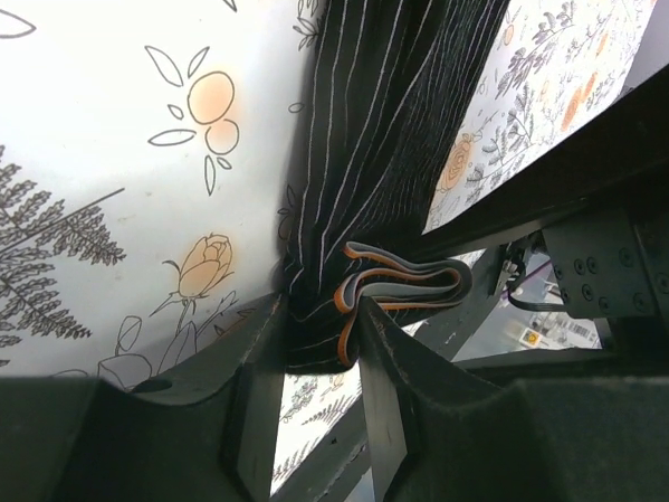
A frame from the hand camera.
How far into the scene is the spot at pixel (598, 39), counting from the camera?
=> Around 13.7 in.
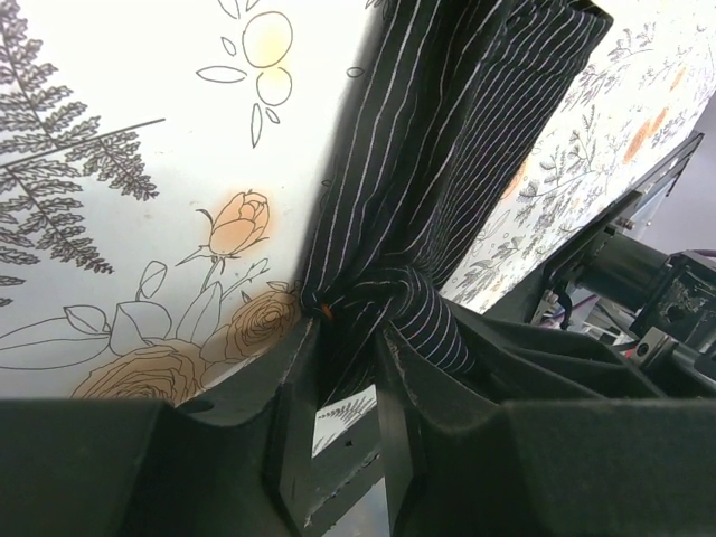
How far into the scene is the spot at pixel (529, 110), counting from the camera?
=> Around 6.2 in.
